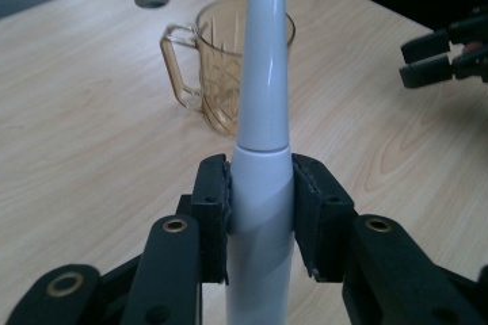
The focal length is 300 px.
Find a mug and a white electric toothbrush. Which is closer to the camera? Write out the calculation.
Mug: pixel (216, 33), depth ≈ 25.0 cm
White electric toothbrush: pixel (260, 240), depth ≈ 9.5 cm
Compare the depths: 9.5 < 25.0
Closer: white electric toothbrush
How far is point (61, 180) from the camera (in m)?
0.26
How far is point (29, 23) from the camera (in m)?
0.38
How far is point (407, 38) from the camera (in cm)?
39.8
